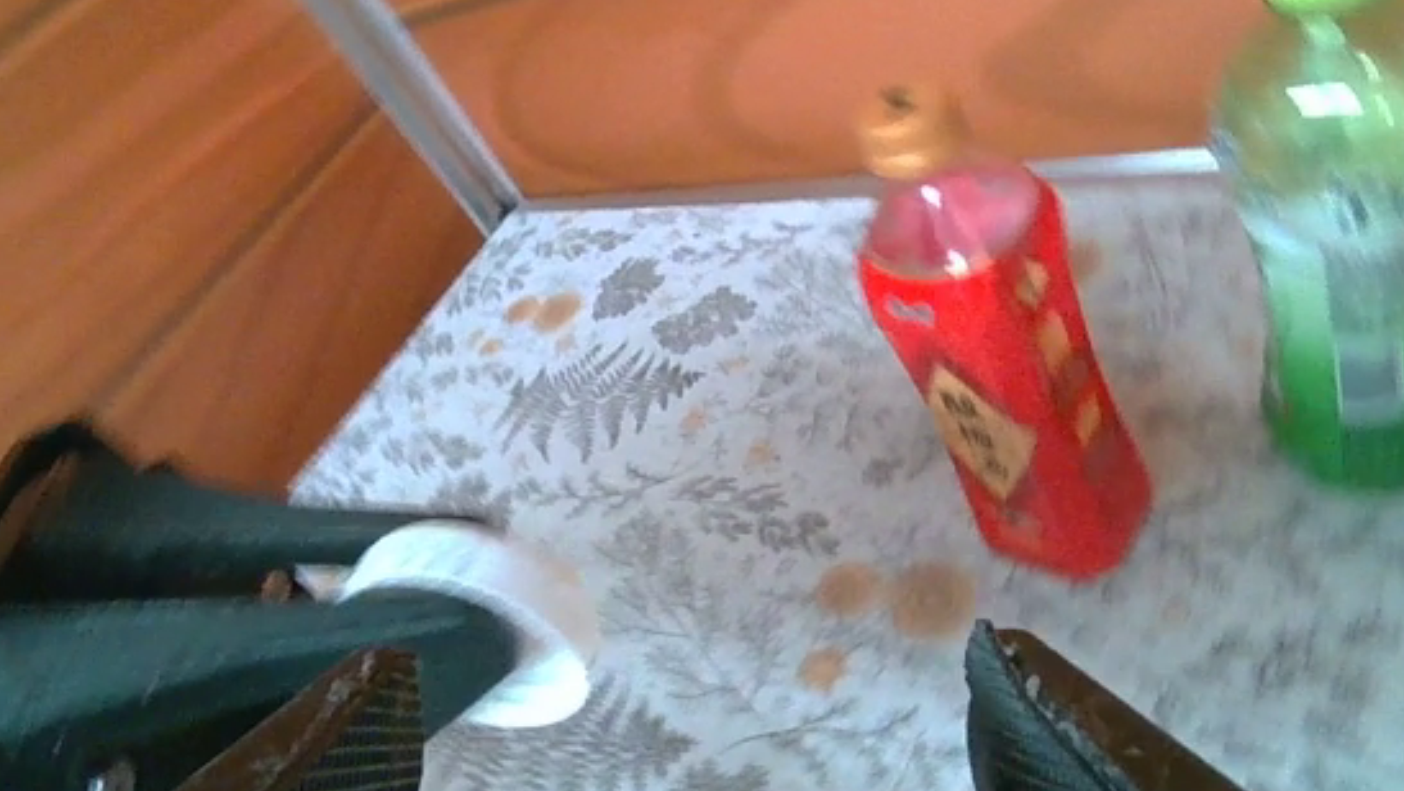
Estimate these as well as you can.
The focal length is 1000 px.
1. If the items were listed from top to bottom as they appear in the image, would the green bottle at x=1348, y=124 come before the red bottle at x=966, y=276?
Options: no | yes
yes
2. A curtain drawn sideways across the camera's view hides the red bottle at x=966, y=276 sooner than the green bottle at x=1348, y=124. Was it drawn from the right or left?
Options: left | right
left
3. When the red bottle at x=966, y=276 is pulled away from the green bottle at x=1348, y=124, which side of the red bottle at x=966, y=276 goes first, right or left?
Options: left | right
left
